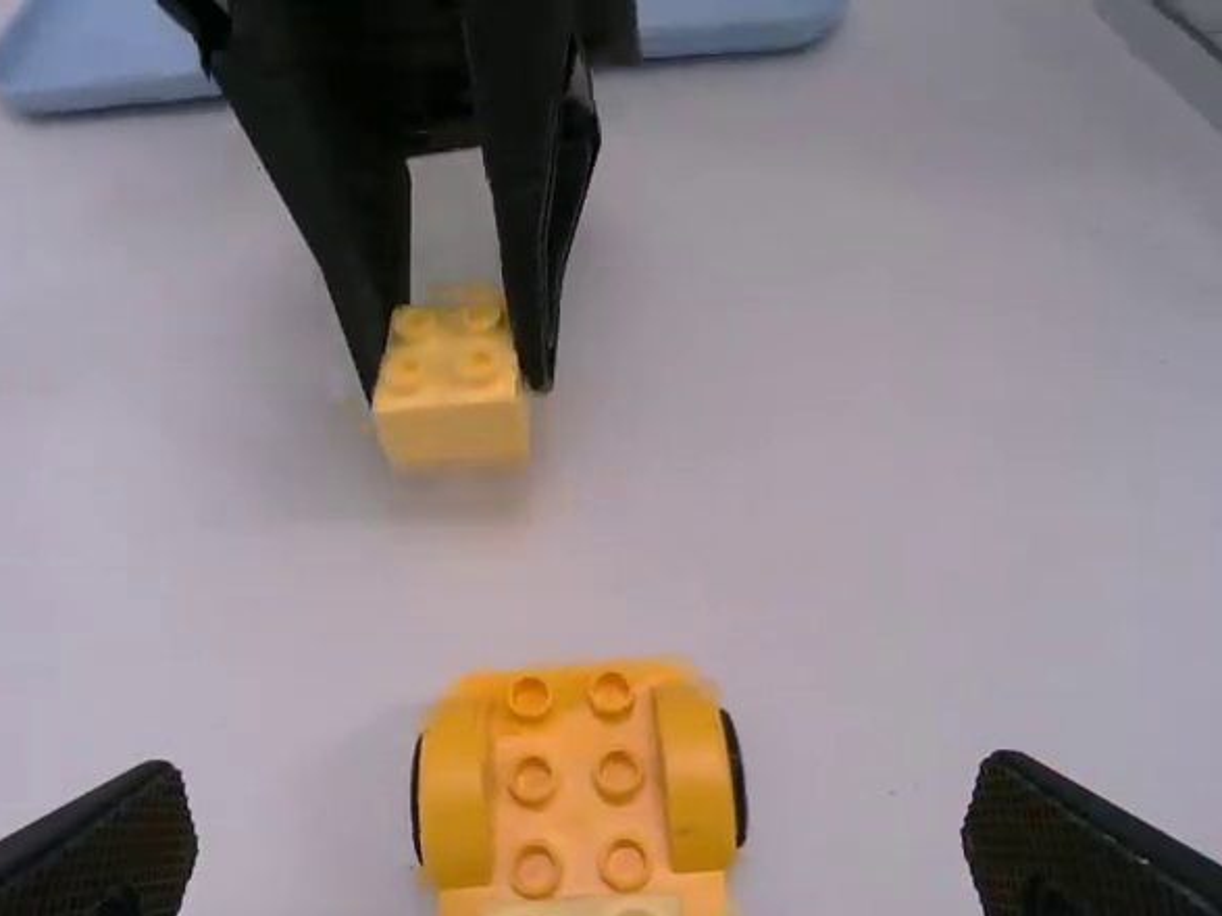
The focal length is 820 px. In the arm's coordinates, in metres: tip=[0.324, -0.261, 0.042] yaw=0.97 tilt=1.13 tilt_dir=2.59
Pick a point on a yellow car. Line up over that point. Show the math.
Yellow car: pixel (581, 817)
Going straight down, the gripper lands at: (611, 888)
Gap right in the image ≈ -0.006 m
Gap up in the image ≈ 0.016 m
Image right, in the arm's axes = (cos(yaw), sin(yaw)) = (cos(0.97), sin(0.97)) = (0.565, 0.825)
Image up, in the arm's axes = (-sin(yaw), cos(yaw)) = (-0.825, 0.565)
Move = gap right * image right + gap up * image up = -0.006 * (0.565, 0.825) + 0.016 * (-0.825, 0.565) = (-0.017, 0.004) m
New position = tip + move = (0.324, -0.261) + (-0.017, 0.004) = (0.307, -0.257) m
Distance to move = sqrt((-0.017)^2 + 0.004^2) = 0.017 m
Lined up already (within 0.02 m)? 0.017 < 0.02, so yes
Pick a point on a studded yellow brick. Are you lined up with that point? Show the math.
Studded yellow brick: pixel (450, 400)
Going straight down, the gripper lands at: (611, 888)
Gap right in the image ≈ -0.031 m
Gap up in the image ≈ 0.094 m
Image right, in the arm's axes = (cos(yaw), sin(yaw)) = (cos(0.97), sin(0.97)) = (0.565, 0.825)
Image up, in the arm's axes = (-sin(yaw), cos(yaw)) = (-0.825, 0.565)
Move = gap right * image right + gap up * image up = -0.031 * (0.565, 0.825) + 0.094 * (-0.825, 0.565) = (-0.095, 0.028) m
New position = tip + move = (0.324, -0.261) + (-0.095, 0.028) = (0.229, -0.233) m
Distance to move = sqrt((-0.095)^2 + 0.028^2) = 0.099 m
Lined up (within 0.02 m)? 0.099 >= 0.02, so no
